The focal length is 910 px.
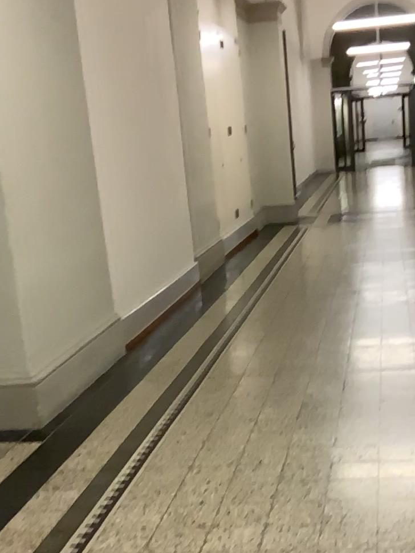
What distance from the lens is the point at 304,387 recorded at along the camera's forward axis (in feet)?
15.8

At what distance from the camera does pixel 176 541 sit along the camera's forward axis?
3144mm

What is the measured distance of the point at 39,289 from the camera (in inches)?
191

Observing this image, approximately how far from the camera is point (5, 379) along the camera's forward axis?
468cm

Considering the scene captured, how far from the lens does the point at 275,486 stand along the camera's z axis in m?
3.55

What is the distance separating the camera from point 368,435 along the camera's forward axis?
403 centimetres

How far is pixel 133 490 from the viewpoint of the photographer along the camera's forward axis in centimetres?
365

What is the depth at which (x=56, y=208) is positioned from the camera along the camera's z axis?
16.7 ft
